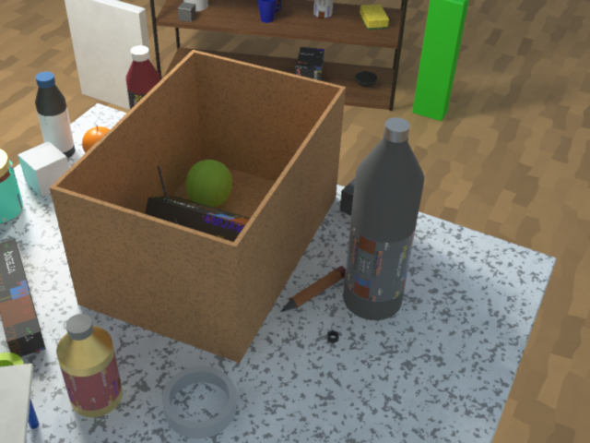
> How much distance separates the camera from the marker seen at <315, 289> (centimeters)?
112.1
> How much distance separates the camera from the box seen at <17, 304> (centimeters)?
105.5
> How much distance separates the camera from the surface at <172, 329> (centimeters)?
104.9
